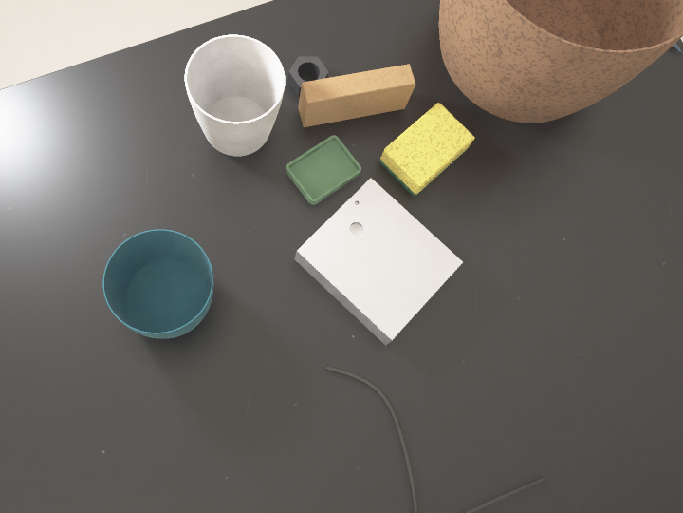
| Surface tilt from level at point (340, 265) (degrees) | 0 deg |
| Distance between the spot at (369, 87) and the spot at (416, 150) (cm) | 8 centimetres |
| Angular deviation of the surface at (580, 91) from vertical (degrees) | 4 deg |
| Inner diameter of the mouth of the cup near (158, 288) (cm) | 10 centimetres |
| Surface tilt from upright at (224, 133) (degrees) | 5 deg |
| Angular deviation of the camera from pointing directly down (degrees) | 17 deg |
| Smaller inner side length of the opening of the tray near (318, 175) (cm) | 5 centimetres |
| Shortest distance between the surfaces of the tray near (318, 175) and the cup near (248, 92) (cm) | 3 centimetres |
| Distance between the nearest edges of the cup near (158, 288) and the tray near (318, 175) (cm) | 14 centimetres |
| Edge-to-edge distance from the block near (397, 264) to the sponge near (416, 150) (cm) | 3 centimetres |
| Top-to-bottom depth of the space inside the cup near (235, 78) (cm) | 10 centimetres |
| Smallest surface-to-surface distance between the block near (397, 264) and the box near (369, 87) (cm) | 8 centimetres |
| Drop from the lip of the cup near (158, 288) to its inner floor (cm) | 7 centimetres |
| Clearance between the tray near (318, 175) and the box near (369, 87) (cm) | 2 centimetres |
